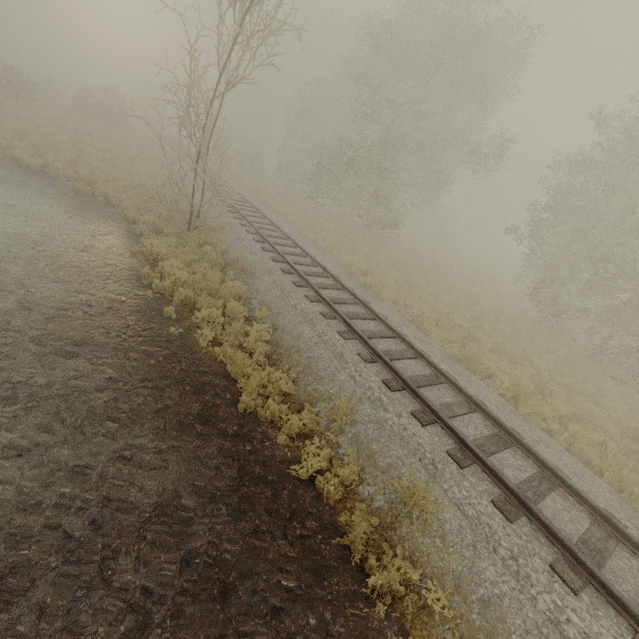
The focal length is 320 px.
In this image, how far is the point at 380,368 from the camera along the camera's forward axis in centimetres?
782

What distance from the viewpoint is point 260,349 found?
7562mm

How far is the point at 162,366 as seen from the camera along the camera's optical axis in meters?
6.54

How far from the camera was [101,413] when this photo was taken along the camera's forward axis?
5242mm

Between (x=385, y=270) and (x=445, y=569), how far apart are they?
14.0 meters

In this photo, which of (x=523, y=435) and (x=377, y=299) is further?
(x=377, y=299)

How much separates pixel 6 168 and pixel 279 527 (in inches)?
707

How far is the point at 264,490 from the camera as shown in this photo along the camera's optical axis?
498cm

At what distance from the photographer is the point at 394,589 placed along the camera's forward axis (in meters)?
4.21

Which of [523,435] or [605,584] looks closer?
[605,584]

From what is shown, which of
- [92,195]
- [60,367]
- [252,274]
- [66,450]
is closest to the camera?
[66,450]

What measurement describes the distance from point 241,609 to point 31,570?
2305 mm

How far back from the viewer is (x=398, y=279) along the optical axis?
55.6 feet

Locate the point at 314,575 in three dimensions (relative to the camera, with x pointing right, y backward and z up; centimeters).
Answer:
(-7, -421, -338)

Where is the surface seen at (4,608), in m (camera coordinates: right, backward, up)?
(-3.11, -3.16, -2.86)

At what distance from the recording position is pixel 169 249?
10398mm

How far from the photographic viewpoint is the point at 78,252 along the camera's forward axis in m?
9.43

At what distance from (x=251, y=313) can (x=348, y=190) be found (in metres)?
19.4

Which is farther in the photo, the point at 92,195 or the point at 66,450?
the point at 92,195

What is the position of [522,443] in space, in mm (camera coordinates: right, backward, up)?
(4263, -6703, -2608)

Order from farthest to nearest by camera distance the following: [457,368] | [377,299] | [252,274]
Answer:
[377,299], [252,274], [457,368]

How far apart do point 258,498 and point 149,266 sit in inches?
288
